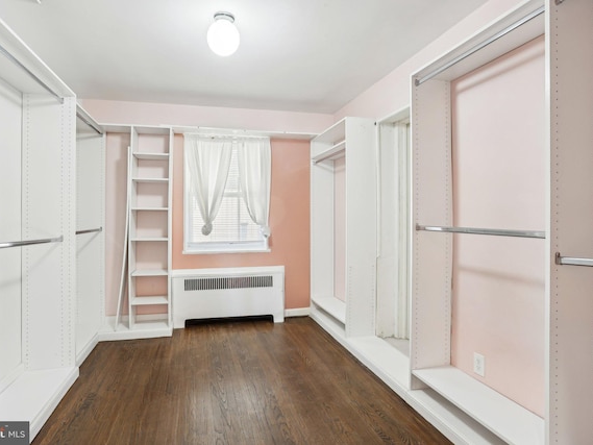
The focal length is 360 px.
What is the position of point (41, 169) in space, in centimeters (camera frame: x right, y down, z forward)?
(-185, -39, 255)

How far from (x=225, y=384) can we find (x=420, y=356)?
1.41m

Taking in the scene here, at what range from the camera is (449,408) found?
219 cm

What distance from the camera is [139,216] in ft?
13.1

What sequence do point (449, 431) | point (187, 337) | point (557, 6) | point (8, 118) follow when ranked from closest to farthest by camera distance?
point (557, 6) → point (449, 431) → point (8, 118) → point (187, 337)

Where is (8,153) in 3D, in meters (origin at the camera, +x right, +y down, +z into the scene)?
(-1.94, -0.46, 2.37)

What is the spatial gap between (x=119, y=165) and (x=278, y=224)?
6.36ft

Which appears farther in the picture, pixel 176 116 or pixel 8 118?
pixel 176 116

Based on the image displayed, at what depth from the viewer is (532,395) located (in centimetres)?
195

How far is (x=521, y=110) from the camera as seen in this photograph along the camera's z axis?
2025 mm

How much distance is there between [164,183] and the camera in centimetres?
402

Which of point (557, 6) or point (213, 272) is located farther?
point (213, 272)

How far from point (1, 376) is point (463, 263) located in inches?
125

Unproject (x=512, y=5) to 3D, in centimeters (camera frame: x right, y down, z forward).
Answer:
(126, -127, 210)

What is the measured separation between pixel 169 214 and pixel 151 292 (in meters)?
0.97

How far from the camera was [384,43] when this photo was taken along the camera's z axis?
2.76 metres

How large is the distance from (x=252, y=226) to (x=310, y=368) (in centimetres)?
197

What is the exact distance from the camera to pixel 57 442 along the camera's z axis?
1936mm

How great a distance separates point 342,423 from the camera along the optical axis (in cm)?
214

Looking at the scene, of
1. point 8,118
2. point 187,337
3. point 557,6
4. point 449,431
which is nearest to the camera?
point 557,6

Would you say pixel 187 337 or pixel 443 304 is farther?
pixel 187 337

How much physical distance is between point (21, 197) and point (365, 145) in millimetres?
2827

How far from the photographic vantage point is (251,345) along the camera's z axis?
3419mm
